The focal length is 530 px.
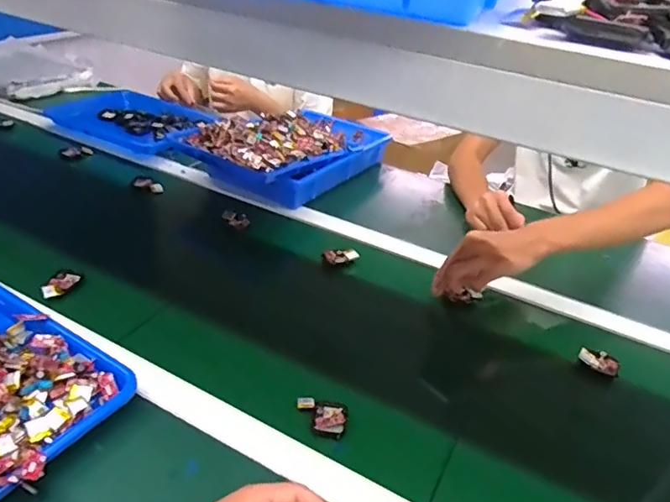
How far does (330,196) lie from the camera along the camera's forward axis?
1.014 metres

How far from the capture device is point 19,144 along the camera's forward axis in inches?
46.80

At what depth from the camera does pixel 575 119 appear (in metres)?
0.286

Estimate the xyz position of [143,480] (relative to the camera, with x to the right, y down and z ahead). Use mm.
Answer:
(-180, 216, 494)

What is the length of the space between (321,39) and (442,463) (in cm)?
42.7

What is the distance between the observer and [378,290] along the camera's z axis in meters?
0.808

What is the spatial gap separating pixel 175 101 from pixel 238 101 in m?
0.198

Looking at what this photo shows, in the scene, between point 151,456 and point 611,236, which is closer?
point 151,456

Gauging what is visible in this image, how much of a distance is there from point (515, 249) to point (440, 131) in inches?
72.82

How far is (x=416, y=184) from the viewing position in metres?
1.064

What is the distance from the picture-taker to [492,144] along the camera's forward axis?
41.93 inches

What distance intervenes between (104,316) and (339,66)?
0.533m

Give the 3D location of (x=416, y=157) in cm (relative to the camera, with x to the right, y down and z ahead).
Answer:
(37.4, -43.2, 242.0)

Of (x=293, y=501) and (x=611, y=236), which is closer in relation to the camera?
(x=293, y=501)

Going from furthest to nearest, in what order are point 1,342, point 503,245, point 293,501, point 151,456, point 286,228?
point 286,228 → point 503,245 → point 1,342 → point 151,456 → point 293,501

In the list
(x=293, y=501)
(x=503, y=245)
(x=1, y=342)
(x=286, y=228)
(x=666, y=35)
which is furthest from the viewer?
(x=286, y=228)

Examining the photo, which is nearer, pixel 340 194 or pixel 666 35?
pixel 666 35

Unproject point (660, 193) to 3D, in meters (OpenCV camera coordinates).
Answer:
(0.467, -0.083, 0.749)

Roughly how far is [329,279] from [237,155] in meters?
0.267

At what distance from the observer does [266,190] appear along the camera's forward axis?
0.881 meters

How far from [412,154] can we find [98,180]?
63.00 inches

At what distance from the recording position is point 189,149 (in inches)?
35.56

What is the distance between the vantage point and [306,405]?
22.61 inches
